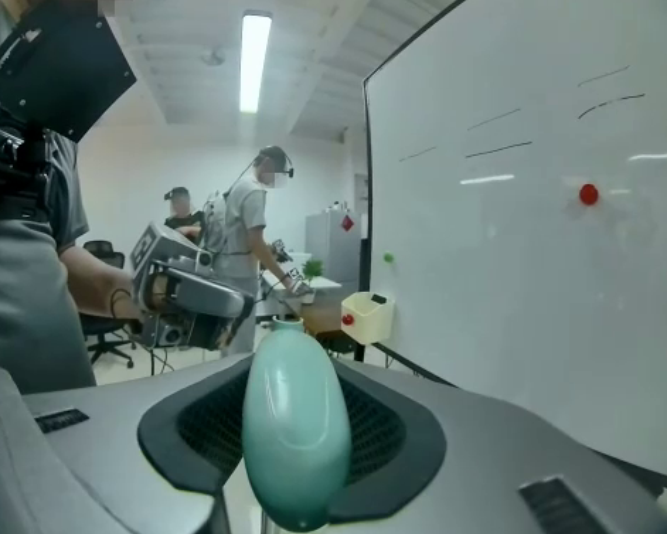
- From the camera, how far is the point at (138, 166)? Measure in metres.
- The camera is 2.17 meters from the point at (138, 166).
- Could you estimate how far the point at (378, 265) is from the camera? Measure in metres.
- Roughly 0.71 meters.
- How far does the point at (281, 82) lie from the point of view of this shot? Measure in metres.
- Approximately 2.10 meters.
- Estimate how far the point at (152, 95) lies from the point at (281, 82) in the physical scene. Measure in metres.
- My estimate is 1.79 meters.
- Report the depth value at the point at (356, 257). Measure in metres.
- It's about 3.08 meters away.
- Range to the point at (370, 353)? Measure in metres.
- Estimated at 2.54 meters.
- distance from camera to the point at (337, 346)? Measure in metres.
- Roughly 2.37 meters from the viewpoint.
